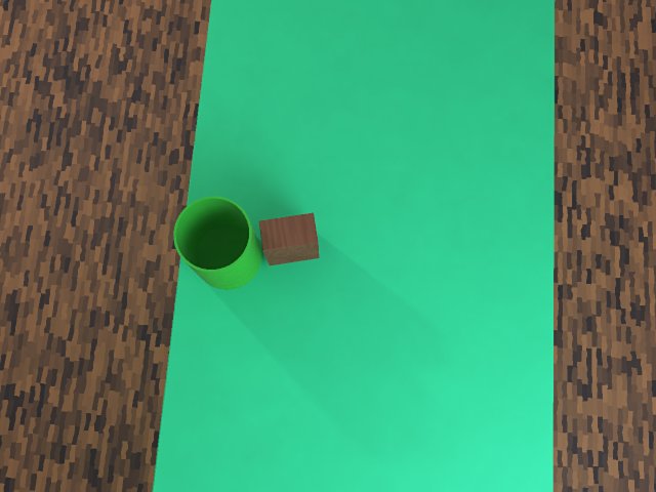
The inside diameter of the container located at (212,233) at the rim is 10.5 cm.
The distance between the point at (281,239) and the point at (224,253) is 15.3 cm.
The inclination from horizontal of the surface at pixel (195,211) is 90 deg.
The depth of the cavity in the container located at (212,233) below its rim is 15.7 cm.
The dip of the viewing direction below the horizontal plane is 77 deg.
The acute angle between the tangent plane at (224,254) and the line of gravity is 90 deg.
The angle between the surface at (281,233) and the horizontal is 0 deg.
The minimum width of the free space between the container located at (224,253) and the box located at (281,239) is 0.9 cm.
